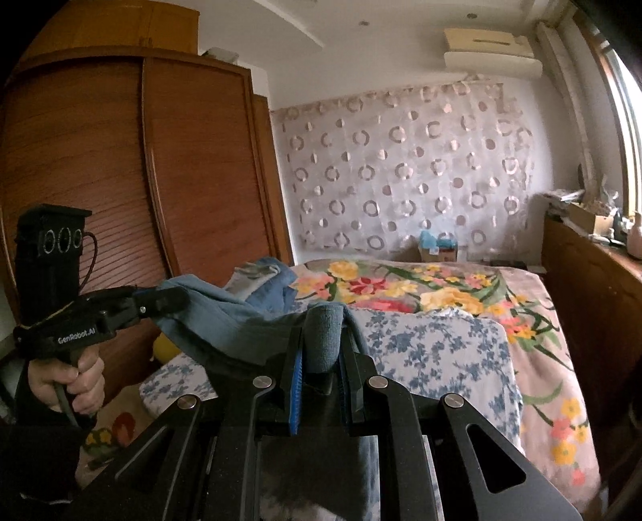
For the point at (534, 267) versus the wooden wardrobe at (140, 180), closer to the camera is the wooden wardrobe at (140, 180).
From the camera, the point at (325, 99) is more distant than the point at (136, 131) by 119 cm.
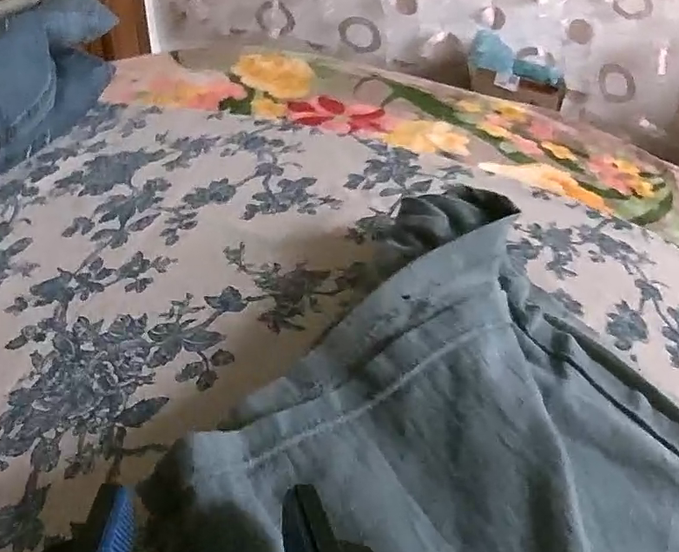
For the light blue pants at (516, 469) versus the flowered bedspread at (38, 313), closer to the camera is the light blue pants.
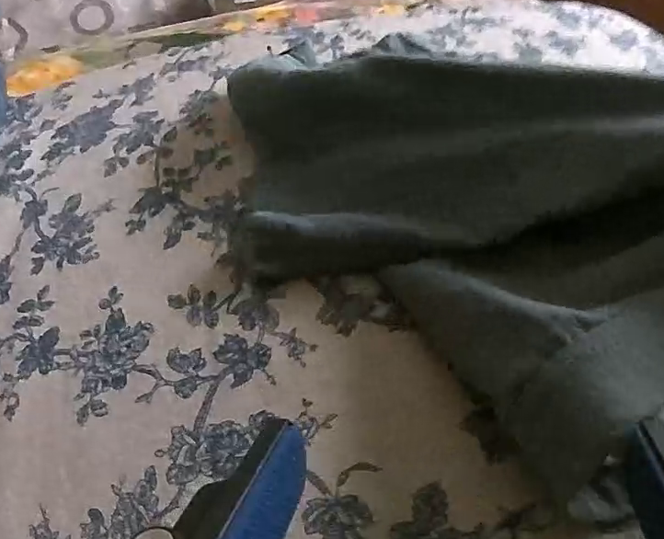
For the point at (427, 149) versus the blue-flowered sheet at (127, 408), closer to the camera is the blue-flowered sheet at (127, 408).
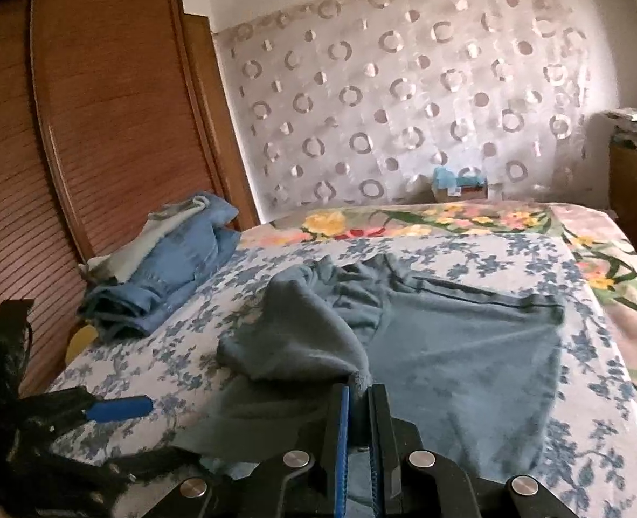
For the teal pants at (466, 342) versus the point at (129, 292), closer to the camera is the teal pants at (466, 342).
